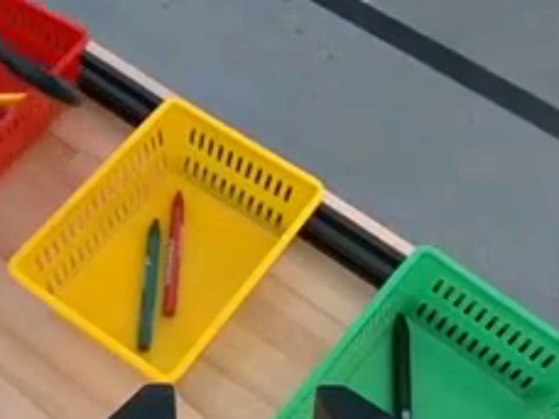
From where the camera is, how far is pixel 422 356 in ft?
1.565

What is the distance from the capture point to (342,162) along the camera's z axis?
1.562 meters

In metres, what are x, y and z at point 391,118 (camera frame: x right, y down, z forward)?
(0.214, -0.176, 1.637)

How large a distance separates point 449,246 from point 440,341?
1028 mm

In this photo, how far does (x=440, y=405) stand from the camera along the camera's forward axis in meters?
0.462

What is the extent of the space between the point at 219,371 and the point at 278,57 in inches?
51.09

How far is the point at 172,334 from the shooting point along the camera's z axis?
46.3 cm

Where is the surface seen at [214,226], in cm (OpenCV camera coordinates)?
(-4.3, 1.2, 50.8)

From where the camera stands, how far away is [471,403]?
0.466 metres

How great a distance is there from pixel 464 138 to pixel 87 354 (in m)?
1.293

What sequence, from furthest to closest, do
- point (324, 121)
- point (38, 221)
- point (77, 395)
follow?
point (324, 121) → point (38, 221) → point (77, 395)

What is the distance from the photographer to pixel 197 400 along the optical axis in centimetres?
44.7

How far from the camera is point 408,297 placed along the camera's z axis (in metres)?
0.478

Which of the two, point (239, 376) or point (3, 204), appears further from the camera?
point (3, 204)

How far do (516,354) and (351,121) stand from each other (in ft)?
3.914

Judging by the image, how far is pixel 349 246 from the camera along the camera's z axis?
1.642 feet

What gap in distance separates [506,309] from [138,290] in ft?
0.689

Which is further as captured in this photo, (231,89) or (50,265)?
(231,89)

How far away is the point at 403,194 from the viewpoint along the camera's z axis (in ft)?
5.056

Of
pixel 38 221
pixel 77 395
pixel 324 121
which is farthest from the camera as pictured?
pixel 324 121

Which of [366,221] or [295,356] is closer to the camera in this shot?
[295,356]

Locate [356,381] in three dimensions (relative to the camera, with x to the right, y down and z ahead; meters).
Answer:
(0.044, 0.100, 0.464)

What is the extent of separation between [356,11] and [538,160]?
502 millimetres
